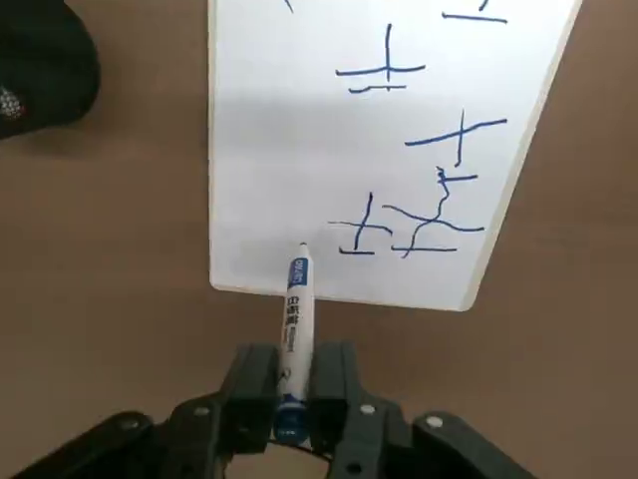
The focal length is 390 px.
Question: Which has the larger depth value, the surface at (294,415) or the surface at (43,162)?
Answer: The surface at (43,162)

Question: Determine whether the surface at (288,180) is located at a distance greater than 20 centimeters from the camera. True or false?
Answer: True

Question: The surface at (112,202) — depth? Roughly is fine.
Answer: ~28 centimeters

Question: Can you measure the surface at (408,77) to the surface at (291,15)? Roughly is fine.
Answer: ~8 centimeters

Question: Not the pixel distance, the real one: how far is the surface at (112,202) from the surface at (43,162)? Roughly is fine.
Answer: ~5 centimeters

Question: What's the 3D distance the surface at (288,180) to the surface at (281,287)? Roughly is fine.
Answer: ~9 centimeters

Question: depth of the surface at (291,15)
Roughly is fine.
Answer: ~23 centimeters

